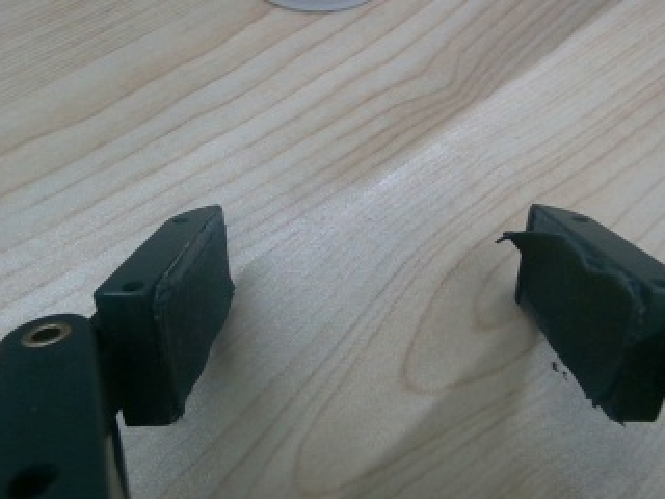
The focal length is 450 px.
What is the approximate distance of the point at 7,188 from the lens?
0.399ft

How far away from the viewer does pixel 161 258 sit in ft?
0.242

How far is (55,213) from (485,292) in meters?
0.111

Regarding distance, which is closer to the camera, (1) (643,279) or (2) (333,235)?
(1) (643,279)

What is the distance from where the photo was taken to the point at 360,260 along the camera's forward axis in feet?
0.364

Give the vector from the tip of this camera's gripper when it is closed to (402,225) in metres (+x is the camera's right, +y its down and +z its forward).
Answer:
(0.005, -0.008, 0.003)

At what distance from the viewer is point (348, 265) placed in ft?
0.362

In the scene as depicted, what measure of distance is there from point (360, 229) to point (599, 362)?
0.197 feet

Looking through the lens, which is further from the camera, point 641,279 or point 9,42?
point 9,42

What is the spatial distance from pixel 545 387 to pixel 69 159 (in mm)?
134

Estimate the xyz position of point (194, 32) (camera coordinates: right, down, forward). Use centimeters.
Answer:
(-4.4, -6.9, 14.5)

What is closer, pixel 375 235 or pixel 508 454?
pixel 508 454

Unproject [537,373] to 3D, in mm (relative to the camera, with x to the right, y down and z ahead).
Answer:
(45, 27, 98)

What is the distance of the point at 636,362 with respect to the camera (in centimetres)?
6.9

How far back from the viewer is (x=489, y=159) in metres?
0.123

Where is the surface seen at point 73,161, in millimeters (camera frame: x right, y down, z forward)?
(-71, -24, 125)

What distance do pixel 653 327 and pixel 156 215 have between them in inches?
4.28

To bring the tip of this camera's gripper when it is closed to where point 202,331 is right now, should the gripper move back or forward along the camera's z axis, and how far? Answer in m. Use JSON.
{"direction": "back", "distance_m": 0.031}

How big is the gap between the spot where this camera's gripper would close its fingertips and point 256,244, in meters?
0.032

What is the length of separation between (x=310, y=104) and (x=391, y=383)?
0.081 m

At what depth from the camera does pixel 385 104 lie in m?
0.131

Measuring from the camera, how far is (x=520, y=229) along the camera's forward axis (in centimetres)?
11.4

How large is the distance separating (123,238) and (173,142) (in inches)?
1.21

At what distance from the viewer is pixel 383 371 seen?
0.326 ft

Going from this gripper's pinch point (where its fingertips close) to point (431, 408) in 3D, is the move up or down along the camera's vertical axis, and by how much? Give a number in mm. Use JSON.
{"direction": "down", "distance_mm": 32}

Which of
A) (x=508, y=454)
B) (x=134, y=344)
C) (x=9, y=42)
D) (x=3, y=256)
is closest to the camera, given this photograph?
(x=134, y=344)

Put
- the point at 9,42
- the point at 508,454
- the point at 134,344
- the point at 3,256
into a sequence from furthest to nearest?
the point at 9,42 > the point at 3,256 > the point at 508,454 > the point at 134,344
